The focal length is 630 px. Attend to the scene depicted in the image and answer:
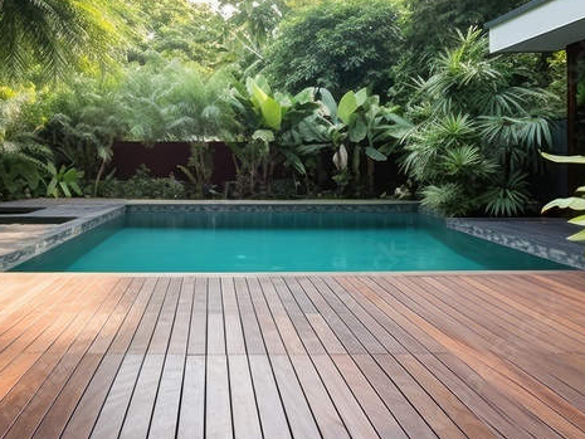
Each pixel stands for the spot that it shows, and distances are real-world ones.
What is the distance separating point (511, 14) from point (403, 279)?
189 inches

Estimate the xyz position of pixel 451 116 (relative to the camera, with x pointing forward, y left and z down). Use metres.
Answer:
(8.80, -2.04, -1.37)

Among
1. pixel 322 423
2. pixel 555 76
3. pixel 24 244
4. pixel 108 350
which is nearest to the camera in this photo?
pixel 322 423

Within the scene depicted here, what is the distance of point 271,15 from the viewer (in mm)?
20870

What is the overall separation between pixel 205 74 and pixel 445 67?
22.2ft

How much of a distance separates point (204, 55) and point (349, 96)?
35.8ft

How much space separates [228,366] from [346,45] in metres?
13.2

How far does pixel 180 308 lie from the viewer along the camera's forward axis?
117 inches

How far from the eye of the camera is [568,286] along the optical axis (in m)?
3.84

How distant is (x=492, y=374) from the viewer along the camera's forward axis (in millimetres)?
2200

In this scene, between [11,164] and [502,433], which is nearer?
[502,433]

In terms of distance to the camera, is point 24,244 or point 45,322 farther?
point 24,244

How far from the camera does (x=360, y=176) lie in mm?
12473

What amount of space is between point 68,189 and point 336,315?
9734mm

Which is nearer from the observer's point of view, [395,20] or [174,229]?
[174,229]

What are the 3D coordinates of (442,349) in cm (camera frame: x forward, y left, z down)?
(248, -54, 48)

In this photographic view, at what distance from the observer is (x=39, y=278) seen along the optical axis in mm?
3644

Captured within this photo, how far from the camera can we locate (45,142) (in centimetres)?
1186

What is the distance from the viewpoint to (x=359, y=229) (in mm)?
9381

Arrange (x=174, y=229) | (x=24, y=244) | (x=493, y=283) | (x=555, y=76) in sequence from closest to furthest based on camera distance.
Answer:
(x=493, y=283), (x=24, y=244), (x=174, y=229), (x=555, y=76)

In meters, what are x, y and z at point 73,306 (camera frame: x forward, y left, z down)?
(2.97, 1.07, 0.43)

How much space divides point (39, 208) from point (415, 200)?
20.4 feet

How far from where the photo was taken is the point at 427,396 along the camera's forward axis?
196 cm
